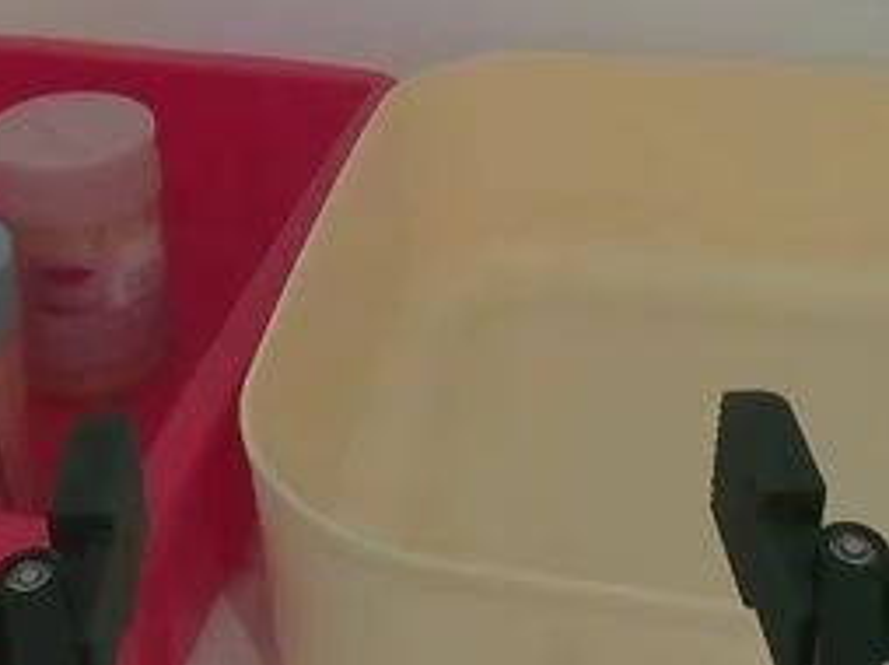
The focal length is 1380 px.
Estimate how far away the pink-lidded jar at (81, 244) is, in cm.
38.0
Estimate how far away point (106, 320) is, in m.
0.371
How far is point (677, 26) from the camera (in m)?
0.461
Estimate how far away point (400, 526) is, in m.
0.344
